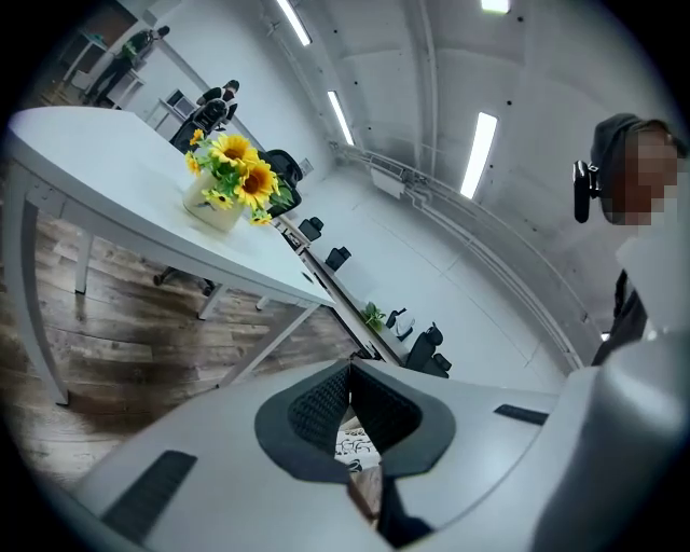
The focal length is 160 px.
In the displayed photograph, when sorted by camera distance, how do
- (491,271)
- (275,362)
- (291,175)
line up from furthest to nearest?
1. (491,271)
2. (275,362)
3. (291,175)

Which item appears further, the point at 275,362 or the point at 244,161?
the point at 275,362

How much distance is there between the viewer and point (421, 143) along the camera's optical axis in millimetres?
2251

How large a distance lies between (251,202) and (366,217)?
150.06 inches

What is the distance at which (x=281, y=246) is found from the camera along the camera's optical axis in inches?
26.24

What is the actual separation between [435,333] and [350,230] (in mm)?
2931

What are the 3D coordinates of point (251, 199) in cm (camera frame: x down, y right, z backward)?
(-14.2, -17.3, -25.4)

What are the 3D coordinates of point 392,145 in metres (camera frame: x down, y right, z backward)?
(-2.919, 0.993, -2.916)

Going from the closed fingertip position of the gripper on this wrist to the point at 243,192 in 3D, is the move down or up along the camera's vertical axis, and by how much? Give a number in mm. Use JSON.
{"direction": "up", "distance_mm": 201}

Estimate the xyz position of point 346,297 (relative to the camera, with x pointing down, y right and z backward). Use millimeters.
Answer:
(128, -5, -1115)

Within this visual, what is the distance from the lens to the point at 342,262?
340.2cm

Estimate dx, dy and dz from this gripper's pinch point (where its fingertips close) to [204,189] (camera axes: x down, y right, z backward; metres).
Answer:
(-0.198, -0.239, -0.084)

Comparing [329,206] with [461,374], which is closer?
[461,374]

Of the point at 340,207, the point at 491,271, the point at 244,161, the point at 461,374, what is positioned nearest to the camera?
the point at 244,161

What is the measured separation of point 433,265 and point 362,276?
2.157m

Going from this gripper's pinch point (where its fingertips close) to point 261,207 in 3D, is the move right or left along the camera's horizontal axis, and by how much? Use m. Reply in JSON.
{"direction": "left", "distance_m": 0.175}

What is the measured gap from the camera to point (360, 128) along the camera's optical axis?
9.837ft

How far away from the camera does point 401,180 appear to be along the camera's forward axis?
9.705ft

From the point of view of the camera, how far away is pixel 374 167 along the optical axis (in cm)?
326.7

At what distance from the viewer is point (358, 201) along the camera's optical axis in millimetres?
4011

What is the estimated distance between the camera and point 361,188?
4.128 metres

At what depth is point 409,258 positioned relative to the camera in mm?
3155

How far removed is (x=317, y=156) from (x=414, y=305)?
4.630 m

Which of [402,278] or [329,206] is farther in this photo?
[329,206]

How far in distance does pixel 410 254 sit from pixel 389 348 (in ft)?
8.690

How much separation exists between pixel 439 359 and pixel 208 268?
303.0cm

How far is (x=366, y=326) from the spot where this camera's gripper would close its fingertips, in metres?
0.918
